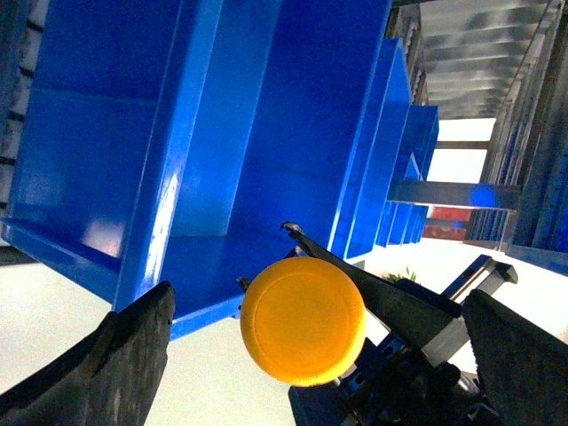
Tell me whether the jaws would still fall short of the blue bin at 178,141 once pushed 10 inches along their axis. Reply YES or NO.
NO

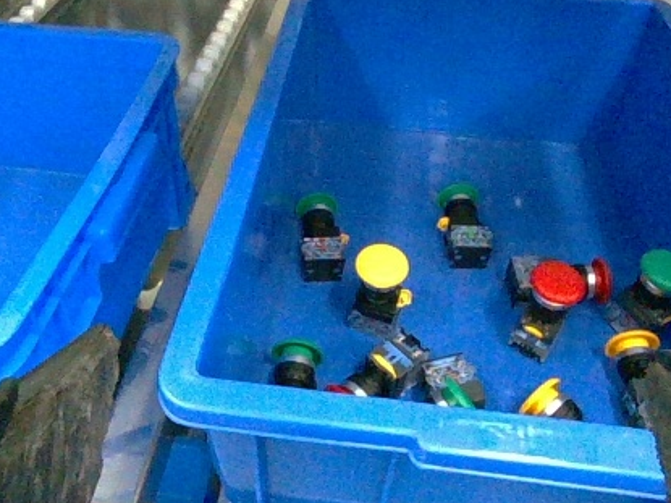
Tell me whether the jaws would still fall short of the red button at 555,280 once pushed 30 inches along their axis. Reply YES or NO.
NO

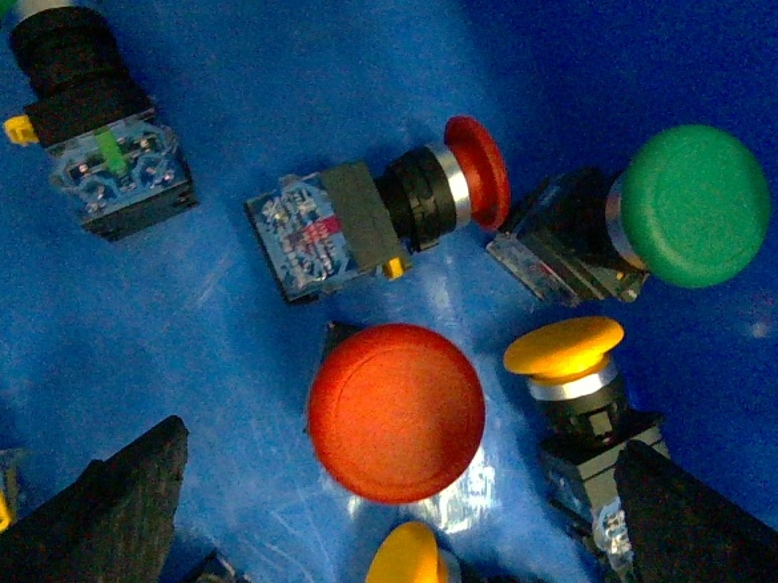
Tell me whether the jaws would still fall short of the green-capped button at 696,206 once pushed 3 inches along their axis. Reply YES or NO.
NO

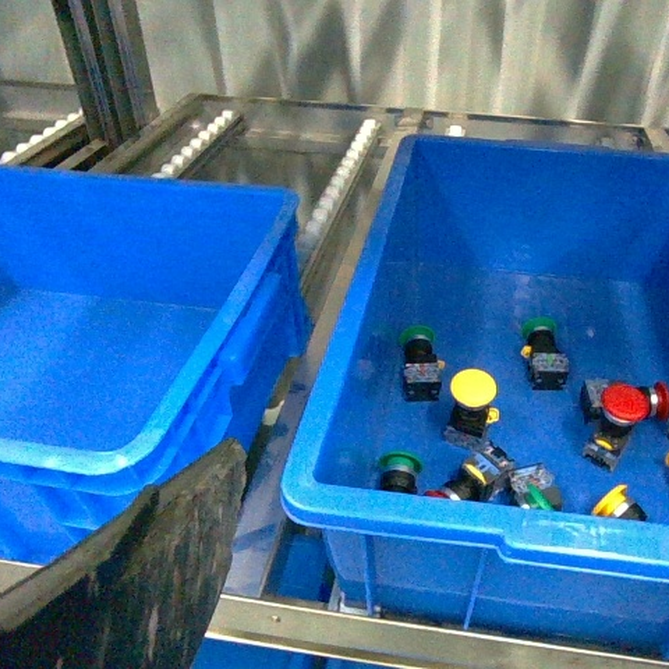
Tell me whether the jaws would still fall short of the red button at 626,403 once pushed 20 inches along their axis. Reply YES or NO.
NO

